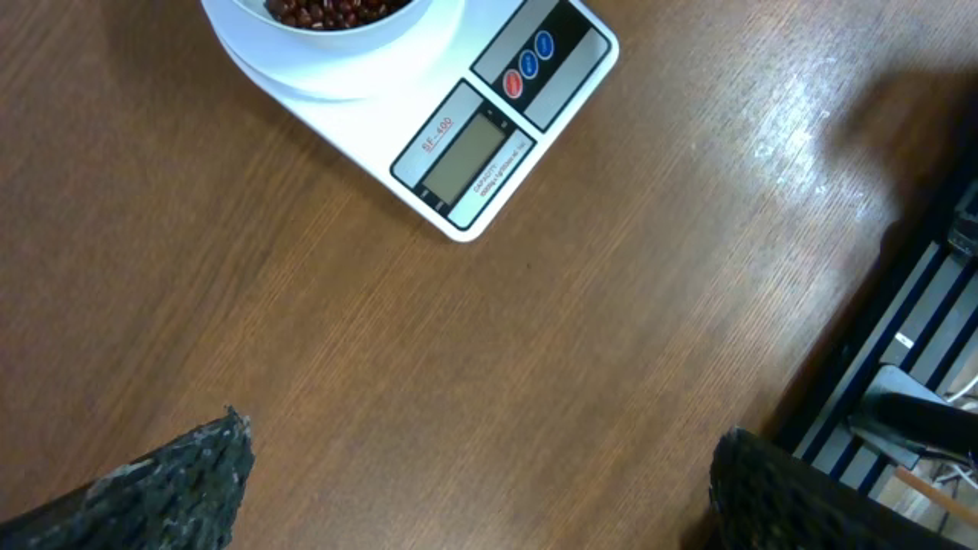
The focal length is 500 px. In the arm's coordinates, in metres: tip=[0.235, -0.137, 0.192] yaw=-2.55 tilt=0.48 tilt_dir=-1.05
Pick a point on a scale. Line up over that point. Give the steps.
Scale: pixel (446, 107)
Spot straight below the gripper: (475, 339)
Error right in the picture ≈ -0.017 m
Error up in the picture ≈ 0.132 m
Picture right, in the arm's axes = (cos(yaw), sin(yaw)) = (cos(-2.55), sin(-2.55)) = (-0.830, -0.558)
Picture up, in the arm's axes = (-sin(yaw), cos(yaw)) = (0.558, -0.830)
Move = error right × picture right + error up × picture up = -0.017 × (-0.830, -0.558) + 0.132 × (0.558, -0.830) = (0.088, -0.100) m
Goal = tip + move = (0.235, -0.137) + (0.088, -0.100) = (0.323, -0.237) m
Distance to move = √(0.088² + (-0.100)²) = 0.133 m
Lined up already (within 0.02 m)? 0.133 ≥ 0.02, so no
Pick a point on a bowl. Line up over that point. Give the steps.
Bowl: pixel (361, 38)
Spot straight below the gripper: (475, 339)
Error right in the picture ≈ -0.055 m
Error up in the picture ≈ 0.148 m
Picture right, in the arm's axes = (cos(yaw), sin(yaw)) = (cos(-2.55), sin(-2.55)) = (-0.830, -0.558)
Picture up, in the arm's axes = (-sin(yaw), cos(yaw)) = (0.558, -0.830)
Move = error right × picture right + error up × picture up = -0.055 × (-0.830, -0.558) + 0.148 × (0.558, -0.830) = (0.128, -0.092) m
Goal = tip + move = (0.235, -0.137) + (0.128, -0.092) = (0.363, -0.229) m
Distance to move = √(0.128² + (-0.092)²) = 0.158 m
Lined up already (within 0.02 m)? 0.158 ≥ 0.02, so no
